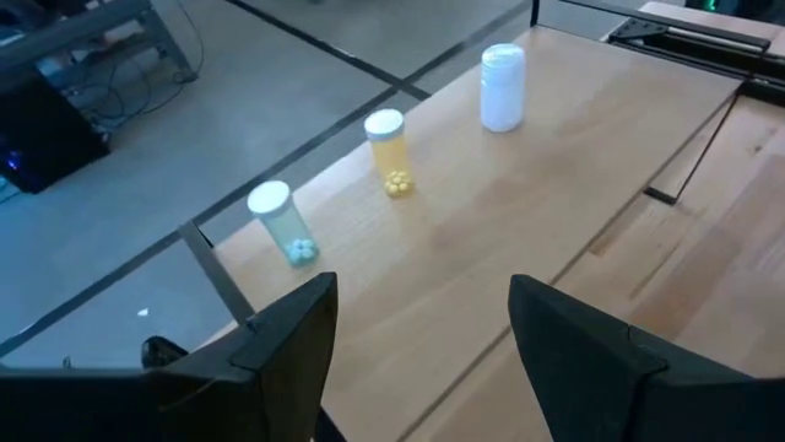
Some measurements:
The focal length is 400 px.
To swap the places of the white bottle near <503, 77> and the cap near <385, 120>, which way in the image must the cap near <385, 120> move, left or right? Right.
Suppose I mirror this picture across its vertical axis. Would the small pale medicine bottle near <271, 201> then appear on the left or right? Right.
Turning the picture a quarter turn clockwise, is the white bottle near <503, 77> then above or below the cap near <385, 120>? Below.
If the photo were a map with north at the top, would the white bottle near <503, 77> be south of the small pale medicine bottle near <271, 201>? No.
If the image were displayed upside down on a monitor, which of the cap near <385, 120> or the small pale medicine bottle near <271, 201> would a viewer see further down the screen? The cap.
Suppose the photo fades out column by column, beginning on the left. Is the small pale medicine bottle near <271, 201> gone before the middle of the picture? Yes.
